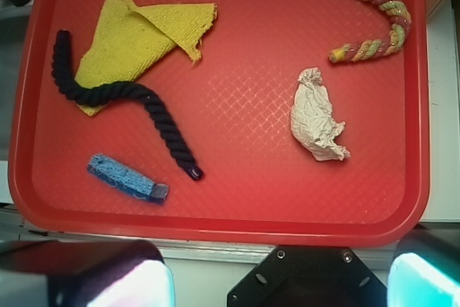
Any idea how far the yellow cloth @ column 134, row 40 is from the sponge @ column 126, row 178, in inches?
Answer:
Straight line: 5.3 in.
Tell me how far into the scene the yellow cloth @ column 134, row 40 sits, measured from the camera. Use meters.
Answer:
Roughly 0.283 m from the viewpoint.
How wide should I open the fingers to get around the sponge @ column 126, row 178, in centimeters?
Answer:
I'd put it at 2.1 cm.
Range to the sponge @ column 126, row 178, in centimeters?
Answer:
Around 25.6 cm.
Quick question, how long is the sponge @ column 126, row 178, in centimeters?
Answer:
7.5 cm end to end.
